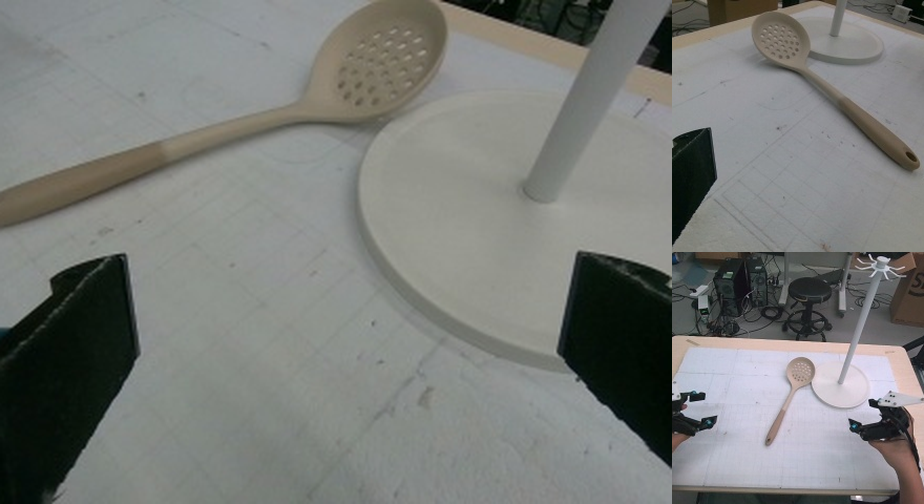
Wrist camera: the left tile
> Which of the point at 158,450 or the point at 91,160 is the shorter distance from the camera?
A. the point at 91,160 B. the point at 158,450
B. the point at 158,450
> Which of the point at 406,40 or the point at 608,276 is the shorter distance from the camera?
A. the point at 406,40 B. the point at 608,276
B. the point at 608,276
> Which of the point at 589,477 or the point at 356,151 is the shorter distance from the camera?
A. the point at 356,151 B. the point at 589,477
B. the point at 589,477
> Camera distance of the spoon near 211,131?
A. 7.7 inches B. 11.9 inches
B. 11.9 inches
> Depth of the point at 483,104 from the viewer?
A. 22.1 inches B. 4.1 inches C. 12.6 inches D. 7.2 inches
C. 12.6 inches
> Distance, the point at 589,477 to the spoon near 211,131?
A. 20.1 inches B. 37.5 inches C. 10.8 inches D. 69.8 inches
C. 10.8 inches
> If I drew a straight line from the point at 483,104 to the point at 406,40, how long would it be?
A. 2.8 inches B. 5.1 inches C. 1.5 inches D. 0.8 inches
A. 2.8 inches
